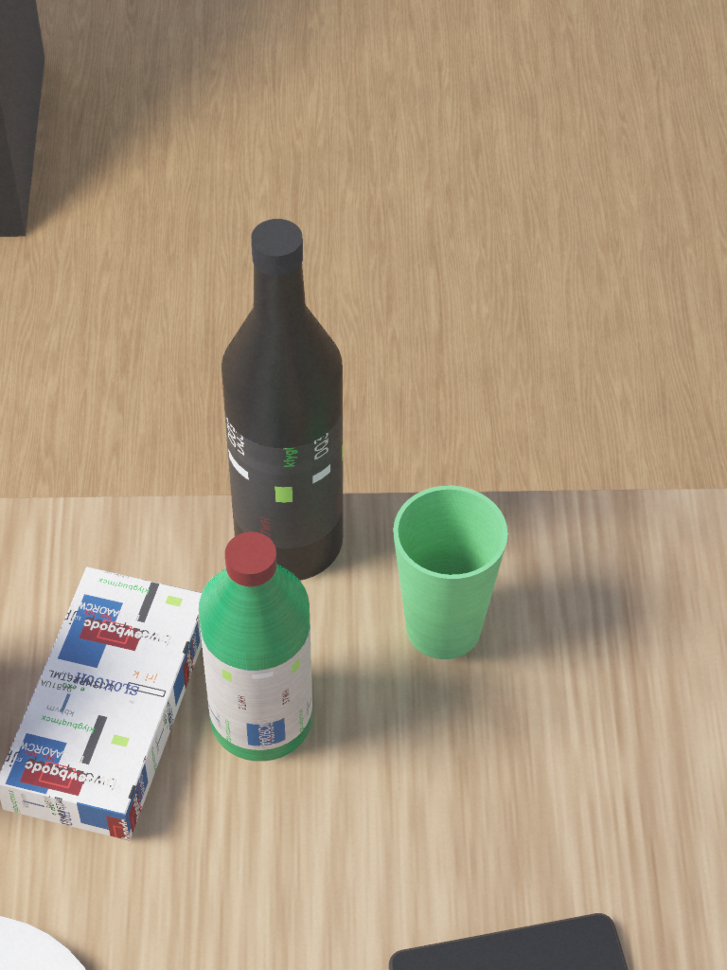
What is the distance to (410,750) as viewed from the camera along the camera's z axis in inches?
51.21

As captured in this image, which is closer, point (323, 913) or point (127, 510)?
point (323, 913)

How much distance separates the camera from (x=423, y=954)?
1.208 metres

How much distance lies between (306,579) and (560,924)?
11.98 inches

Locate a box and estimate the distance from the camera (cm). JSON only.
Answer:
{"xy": [104, 705], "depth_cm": 127.8}

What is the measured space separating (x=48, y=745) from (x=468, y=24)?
1.699 m

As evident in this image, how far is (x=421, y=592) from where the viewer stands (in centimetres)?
127.2

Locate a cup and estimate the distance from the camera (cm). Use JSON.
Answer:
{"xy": [449, 547], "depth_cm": 133.0}

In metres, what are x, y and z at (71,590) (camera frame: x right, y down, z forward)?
(-0.201, 0.073, 1.374)

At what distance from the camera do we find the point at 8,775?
124.7 centimetres

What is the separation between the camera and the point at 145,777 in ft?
4.148

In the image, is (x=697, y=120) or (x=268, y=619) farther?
(x=697, y=120)

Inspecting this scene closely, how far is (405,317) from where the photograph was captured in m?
2.405

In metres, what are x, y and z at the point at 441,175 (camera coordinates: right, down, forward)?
(0.100, -0.394, 2.549)

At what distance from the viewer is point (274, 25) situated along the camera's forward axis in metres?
2.721

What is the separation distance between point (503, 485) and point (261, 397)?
105.2 centimetres

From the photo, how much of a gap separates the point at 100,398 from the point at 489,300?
0.485m

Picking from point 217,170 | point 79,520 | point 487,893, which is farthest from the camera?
point 217,170

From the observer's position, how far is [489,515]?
128.6 centimetres
